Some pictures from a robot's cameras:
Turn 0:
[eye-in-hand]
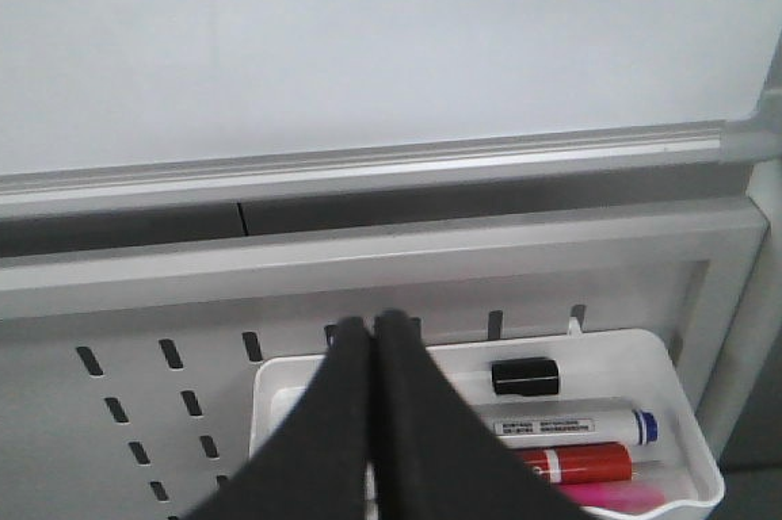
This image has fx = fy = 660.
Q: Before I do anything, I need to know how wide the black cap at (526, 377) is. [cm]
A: 1.9
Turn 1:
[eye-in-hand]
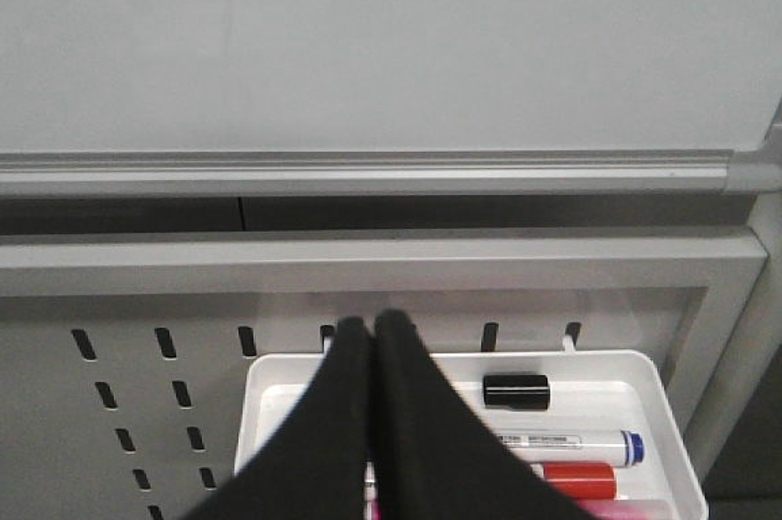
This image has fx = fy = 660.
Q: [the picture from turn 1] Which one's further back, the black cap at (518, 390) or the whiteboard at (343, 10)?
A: black cap
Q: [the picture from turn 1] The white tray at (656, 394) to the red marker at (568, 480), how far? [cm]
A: 6.0
